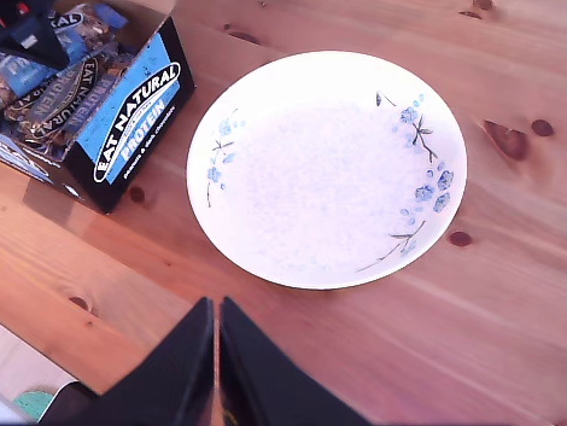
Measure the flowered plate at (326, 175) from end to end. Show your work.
Actual size ≈ 19.1 cm
Edge pixels: (187, 170), (466, 170)
Size in pixels = 466 - 187 = 279 px
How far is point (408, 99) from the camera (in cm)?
40.8
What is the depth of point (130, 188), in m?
0.45
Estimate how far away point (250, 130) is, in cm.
43.9
